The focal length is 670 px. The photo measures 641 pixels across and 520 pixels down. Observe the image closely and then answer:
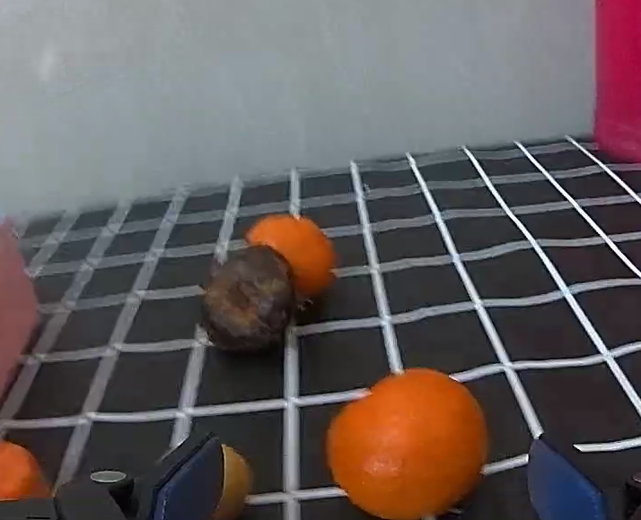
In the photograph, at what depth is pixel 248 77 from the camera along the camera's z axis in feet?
1.499

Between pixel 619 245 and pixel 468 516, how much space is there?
182mm

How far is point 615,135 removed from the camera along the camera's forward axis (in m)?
0.409

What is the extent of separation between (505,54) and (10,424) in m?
0.396

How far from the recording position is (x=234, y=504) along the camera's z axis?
0.175m

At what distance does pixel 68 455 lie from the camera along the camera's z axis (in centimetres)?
21.6

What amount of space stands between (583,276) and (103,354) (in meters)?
0.211

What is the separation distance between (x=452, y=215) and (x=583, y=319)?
12.1 centimetres

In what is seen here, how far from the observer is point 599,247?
0.301 metres

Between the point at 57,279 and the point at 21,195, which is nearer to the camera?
the point at 57,279

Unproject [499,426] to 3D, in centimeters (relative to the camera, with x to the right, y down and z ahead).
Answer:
(5.6, 5.3, 20.3)

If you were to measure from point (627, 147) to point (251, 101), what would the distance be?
258mm

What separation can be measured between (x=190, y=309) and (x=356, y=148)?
22.3 cm

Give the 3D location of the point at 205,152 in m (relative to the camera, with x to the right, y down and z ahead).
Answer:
(-0.084, -0.077, 0.477)

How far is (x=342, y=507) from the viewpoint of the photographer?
18.3 cm

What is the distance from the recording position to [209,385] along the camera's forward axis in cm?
24.6

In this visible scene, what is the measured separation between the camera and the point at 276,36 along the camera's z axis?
44.6cm

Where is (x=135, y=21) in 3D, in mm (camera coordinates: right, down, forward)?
(-131, -167, 437)

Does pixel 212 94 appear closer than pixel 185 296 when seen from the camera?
No

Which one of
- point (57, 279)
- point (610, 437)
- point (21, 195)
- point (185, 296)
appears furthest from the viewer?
point (21, 195)

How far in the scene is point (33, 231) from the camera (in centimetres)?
42.4

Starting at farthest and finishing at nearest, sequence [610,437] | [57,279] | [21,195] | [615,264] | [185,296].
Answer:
[21,195]
[57,279]
[185,296]
[615,264]
[610,437]

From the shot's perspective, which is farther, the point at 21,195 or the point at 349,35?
the point at 21,195
